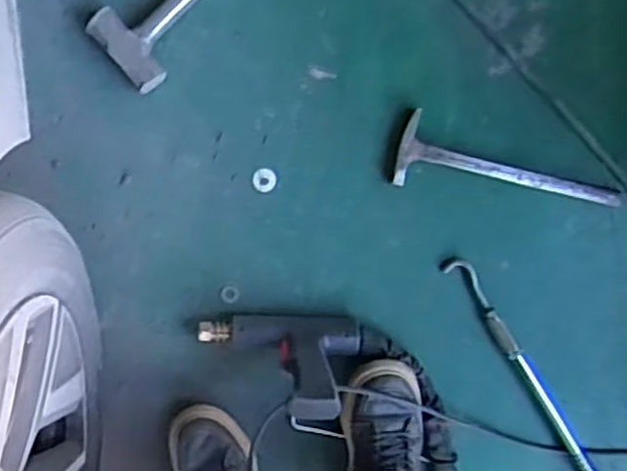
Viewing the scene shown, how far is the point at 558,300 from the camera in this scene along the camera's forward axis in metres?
1.047

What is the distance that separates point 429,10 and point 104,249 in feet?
1.685

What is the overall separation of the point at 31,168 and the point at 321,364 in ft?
1.464

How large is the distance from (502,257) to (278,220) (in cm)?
30.7

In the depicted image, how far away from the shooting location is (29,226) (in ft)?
2.030

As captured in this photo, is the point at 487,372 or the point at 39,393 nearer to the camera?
the point at 39,393

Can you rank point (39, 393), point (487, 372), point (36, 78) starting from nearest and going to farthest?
point (39, 393), point (36, 78), point (487, 372)

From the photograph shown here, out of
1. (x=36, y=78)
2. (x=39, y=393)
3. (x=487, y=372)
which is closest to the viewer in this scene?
(x=39, y=393)

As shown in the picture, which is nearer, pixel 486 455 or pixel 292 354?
pixel 292 354

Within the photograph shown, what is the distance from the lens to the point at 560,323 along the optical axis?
1.065 meters

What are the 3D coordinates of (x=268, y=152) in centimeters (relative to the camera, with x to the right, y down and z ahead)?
(-5.9, -10.8, 95.2)

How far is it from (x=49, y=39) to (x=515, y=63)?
1.925 feet

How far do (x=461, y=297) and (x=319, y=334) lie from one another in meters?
0.200

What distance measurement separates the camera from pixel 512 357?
3.222 ft

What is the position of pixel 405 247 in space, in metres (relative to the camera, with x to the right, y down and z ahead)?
(0.121, 0.016, 0.975)

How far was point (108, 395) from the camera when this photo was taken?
95.1cm

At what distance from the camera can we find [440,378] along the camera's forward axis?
1.016 meters

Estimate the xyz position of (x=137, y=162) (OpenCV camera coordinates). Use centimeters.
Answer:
(-22.9, -9.5, 93.9)

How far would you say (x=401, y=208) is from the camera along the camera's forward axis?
96.1 cm

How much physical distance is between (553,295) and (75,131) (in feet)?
2.262

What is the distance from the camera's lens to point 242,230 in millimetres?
965

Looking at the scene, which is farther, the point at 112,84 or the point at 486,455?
the point at 486,455

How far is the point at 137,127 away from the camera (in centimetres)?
93.1
